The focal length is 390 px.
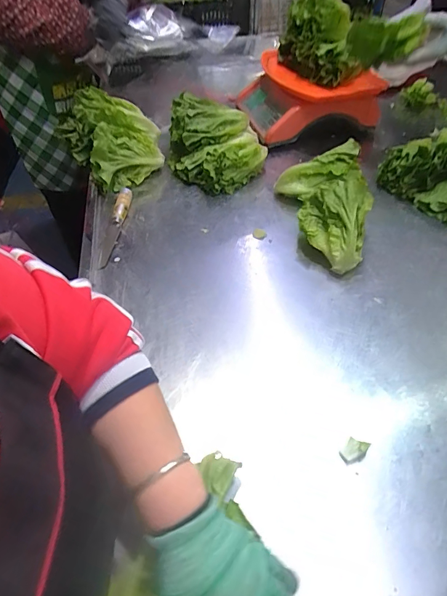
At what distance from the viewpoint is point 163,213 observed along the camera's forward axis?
753 millimetres

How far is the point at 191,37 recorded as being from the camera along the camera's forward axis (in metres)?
1.162

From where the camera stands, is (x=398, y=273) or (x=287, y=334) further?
(x=398, y=273)

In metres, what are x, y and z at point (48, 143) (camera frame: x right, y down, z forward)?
(-0.547, -0.485, 1.215)

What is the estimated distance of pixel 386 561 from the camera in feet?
1.254

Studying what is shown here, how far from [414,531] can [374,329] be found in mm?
261

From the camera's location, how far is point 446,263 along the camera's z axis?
67.0cm

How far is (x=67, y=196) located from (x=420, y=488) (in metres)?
1.377

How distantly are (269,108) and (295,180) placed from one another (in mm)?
287

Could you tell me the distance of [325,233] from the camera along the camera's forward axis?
0.640 meters

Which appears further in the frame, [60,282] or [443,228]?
[443,228]

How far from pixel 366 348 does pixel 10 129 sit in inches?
47.63

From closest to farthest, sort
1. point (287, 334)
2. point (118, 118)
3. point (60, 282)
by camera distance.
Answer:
1. point (60, 282)
2. point (287, 334)
3. point (118, 118)

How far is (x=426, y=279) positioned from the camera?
64.0cm

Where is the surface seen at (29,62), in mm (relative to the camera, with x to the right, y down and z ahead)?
(-533, -648, 1067)

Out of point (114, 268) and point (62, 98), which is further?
point (62, 98)

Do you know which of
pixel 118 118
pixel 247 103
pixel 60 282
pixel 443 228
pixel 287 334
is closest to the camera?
pixel 60 282

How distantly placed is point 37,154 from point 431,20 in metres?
1.116

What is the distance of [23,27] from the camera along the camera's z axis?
0.921m

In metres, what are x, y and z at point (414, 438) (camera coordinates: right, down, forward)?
(0.226, 0.166, 0.458)

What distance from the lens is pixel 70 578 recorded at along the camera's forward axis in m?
0.258

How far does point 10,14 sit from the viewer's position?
2.957ft

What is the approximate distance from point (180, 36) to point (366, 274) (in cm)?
90.8
